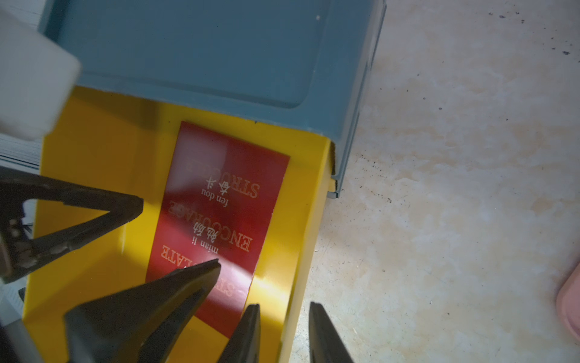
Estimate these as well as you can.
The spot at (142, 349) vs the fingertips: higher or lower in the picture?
In the picture, the spot at (142, 349) appears lower than the fingertips.
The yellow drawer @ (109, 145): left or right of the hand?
Left, judging by the image.
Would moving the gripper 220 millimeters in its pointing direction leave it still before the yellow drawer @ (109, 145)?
No.
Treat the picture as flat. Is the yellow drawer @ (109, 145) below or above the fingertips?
In the picture, the yellow drawer @ (109, 145) is above the fingertips.
